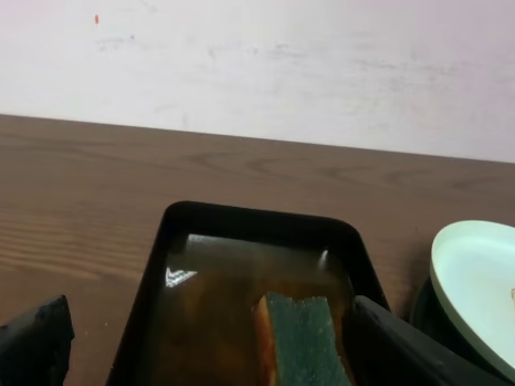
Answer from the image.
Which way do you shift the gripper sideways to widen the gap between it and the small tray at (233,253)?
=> left
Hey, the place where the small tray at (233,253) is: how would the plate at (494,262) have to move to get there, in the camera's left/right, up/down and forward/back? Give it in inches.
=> left by 10, up by 0, forward by 0
